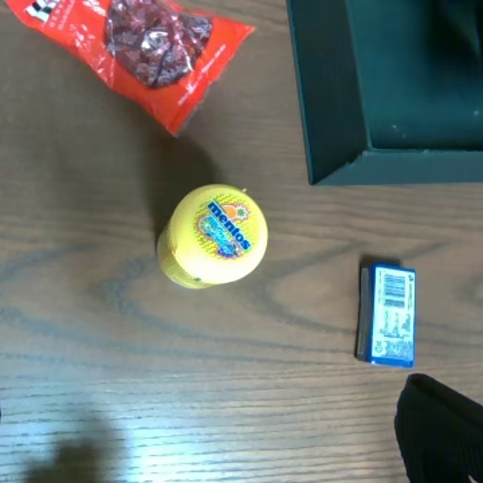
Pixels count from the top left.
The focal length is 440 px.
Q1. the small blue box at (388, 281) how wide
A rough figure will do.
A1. 4 cm

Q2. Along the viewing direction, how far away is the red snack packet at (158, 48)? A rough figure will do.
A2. 32 cm

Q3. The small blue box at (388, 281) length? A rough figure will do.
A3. 8 cm

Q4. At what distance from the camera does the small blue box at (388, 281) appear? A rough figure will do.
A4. 33 cm

